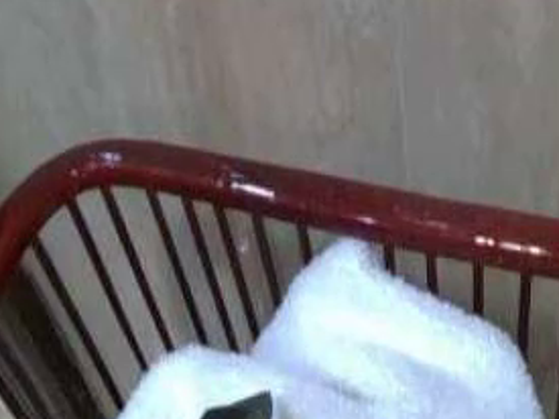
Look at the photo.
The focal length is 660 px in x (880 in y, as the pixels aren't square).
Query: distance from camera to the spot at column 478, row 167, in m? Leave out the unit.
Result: 0.325
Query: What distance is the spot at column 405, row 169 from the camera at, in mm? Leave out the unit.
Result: 339
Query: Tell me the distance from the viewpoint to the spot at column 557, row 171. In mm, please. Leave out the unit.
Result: 314
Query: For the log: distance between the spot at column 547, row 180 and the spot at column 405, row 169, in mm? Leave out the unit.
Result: 73
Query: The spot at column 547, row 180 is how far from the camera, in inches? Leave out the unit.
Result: 12.5
